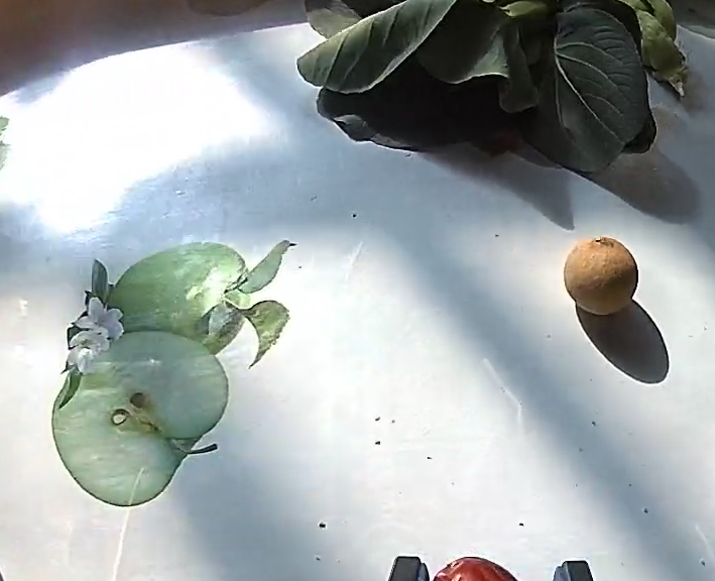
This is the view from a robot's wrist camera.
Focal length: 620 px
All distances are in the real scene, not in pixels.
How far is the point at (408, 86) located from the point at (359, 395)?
12.7 cm

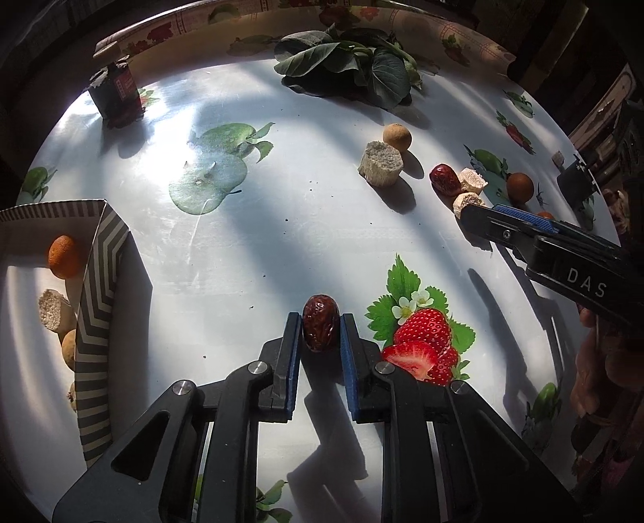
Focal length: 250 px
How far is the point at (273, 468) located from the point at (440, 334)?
12.9 cm

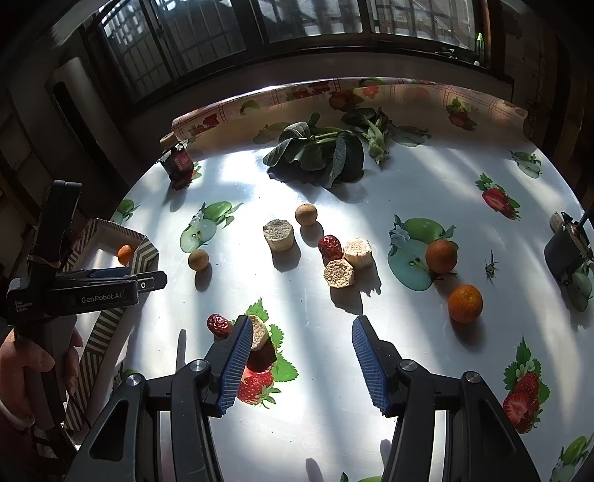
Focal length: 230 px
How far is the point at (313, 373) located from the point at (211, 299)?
12.8 cm

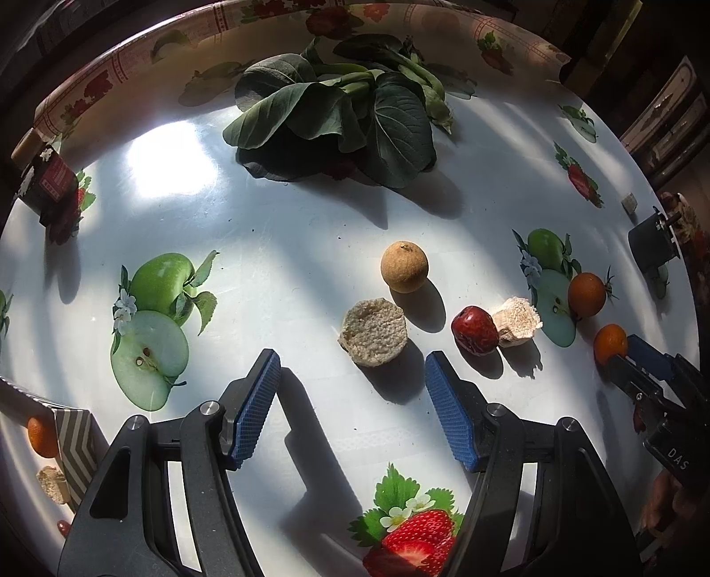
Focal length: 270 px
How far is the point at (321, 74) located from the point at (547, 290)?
23.5 cm

